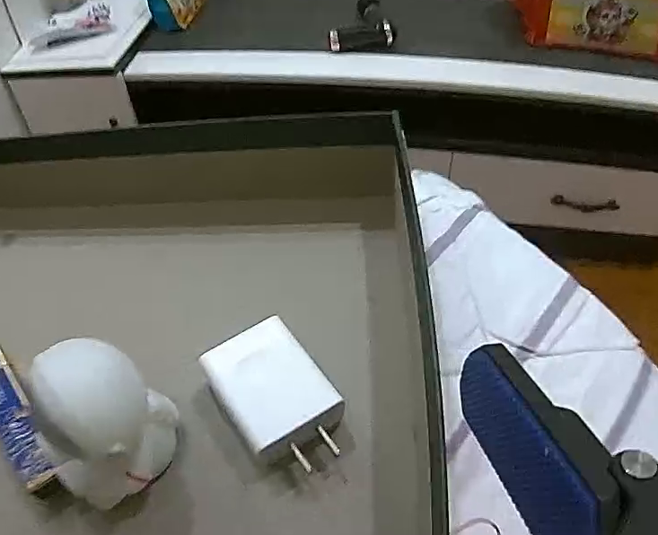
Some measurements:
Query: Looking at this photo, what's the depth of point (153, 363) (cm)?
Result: 24.5 centimeters
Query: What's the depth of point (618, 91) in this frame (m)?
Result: 0.883 meters
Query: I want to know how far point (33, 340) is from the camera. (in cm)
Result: 25.1 centimeters
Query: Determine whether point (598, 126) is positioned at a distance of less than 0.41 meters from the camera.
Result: No
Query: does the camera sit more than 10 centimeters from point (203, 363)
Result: Yes
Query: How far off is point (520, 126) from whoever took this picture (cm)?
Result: 97.4 centimeters
